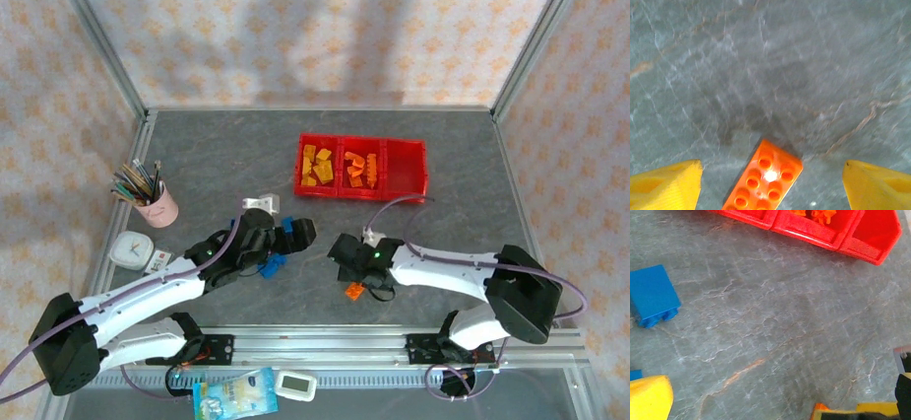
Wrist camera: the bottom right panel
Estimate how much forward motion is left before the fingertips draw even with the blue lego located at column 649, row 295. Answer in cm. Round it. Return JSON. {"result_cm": 9}
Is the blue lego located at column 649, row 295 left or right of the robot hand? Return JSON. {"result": "left"}
